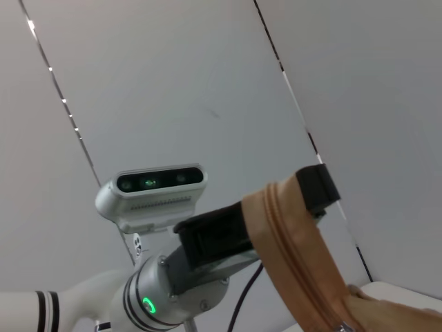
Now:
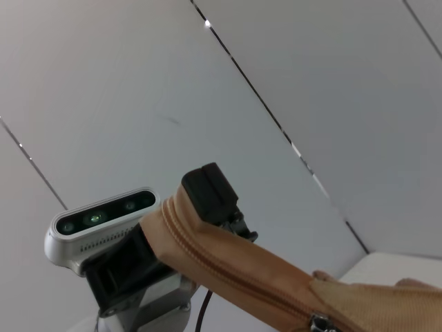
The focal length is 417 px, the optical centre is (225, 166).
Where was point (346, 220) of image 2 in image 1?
[357, 246]
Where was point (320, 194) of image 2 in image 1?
[337, 212]
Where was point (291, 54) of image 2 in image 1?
[341, 71]
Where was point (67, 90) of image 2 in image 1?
[119, 60]
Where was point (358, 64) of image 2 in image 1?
[407, 95]
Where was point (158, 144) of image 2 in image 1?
[193, 131]
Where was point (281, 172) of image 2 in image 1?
hidden
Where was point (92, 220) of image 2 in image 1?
[146, 183]
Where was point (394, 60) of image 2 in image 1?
out of view
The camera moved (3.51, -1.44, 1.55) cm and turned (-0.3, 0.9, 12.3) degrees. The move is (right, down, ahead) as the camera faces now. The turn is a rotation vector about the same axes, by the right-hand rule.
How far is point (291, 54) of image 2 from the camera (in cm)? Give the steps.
Same point in image 1: (341, 71)
Lens distortion: small
Without the rotation = (341, 71) rotated by (0.3, -0.9, -12.3) degrees = (311, 47)
Shift in x = 311 − 291 = 20 px
Pixels from centre = 311 − 225 = 86 px
Depth = (focal length × move right − pixels from centre × move ahead) / shift = (417 × 3.51 − 86 × 1.55) / 20 = (1463.67 − 133.3) / 20 = 1330.37 / 20 = 66.5 cm
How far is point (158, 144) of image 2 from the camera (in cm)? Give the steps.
Same point in image 1: (193, 131)
Lens distortion: small
Without the rotation = (193, 131) rotated by (0.3, -0.9, -12.3) degrees = (179, 137)
Shift in x = 179 − 158 = 21 px
Pixels from centre = 179 − 225 = -46 px
Depth = (focal length × move right − pixels from centre × move ahead) / shift = (417 × 3.51 − (-46) × 1.55) / 21 = (1463.67 − (-71.3)) / 21 = 1534.97 / 21 = 73.1 cm
